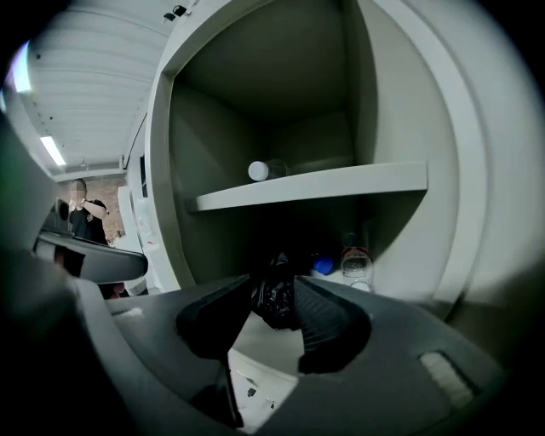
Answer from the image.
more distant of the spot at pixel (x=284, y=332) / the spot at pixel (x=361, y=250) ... The spot at pixel (x=361, y=250).
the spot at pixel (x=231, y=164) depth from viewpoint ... 28 cm.
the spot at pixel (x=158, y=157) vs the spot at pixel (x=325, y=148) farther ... The spot at pixel (x=325, y=148).
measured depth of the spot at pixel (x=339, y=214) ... 39 cm.
